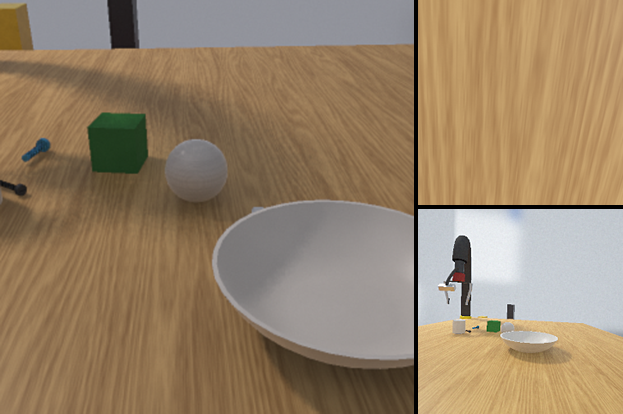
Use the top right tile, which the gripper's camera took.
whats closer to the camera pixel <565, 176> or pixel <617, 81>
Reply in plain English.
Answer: Of pixel <617, 81> and pixel <565, 176>, the one nearer the lens is pixel <617, 81>.
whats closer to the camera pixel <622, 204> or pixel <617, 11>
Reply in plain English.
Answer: Of pixel <617, 11> and pixel <622, 204>, the one nearer the lens is pixel <617, 11>.
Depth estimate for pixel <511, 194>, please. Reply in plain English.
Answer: The depth of pixel <511, 194> is 26.0 cm.
